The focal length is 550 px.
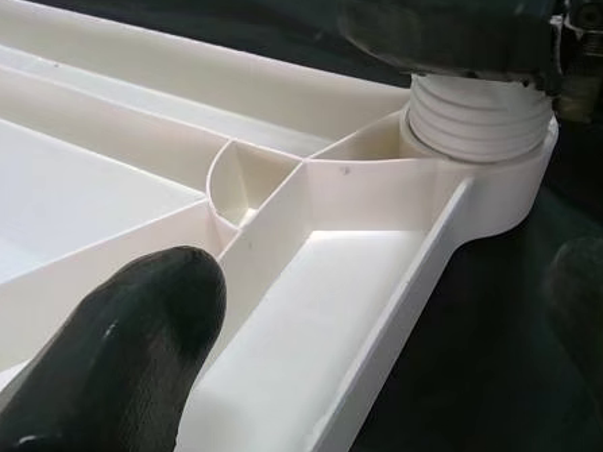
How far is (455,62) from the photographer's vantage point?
0.131 meters

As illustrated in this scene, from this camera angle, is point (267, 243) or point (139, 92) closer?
point (267, 243)

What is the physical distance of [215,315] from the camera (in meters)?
0.095

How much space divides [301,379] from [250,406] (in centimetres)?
1.5

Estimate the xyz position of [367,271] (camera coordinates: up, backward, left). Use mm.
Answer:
(-15, -174, -21)

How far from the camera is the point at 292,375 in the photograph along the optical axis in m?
0.149

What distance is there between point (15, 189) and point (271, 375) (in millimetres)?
134

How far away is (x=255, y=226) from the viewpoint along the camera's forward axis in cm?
16.3

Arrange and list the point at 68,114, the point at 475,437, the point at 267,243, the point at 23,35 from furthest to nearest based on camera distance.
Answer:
the point at 23,35, the point at 68,114, the point at 267,243, the point at 475,437

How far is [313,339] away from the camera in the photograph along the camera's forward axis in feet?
0.518

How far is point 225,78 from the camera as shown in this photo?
0.240m

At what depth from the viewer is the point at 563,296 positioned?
0.089m

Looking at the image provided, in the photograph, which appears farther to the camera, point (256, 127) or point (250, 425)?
point (256, 127)

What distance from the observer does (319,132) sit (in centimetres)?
22.5

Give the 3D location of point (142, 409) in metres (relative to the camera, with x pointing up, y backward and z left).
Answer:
(-0.022, -0.068, 0.019)

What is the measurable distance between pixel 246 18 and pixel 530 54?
0.730ft

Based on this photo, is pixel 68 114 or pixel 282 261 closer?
pixel 282 261

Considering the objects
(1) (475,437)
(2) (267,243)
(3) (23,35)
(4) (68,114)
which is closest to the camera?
(1) (475,437)

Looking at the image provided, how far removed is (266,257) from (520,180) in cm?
8.3

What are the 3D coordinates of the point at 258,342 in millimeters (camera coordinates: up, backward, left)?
(-33, -160, 12)

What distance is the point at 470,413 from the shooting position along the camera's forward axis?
14.0cm

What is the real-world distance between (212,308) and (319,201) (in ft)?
0.317

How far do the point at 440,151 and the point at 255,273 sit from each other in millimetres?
68
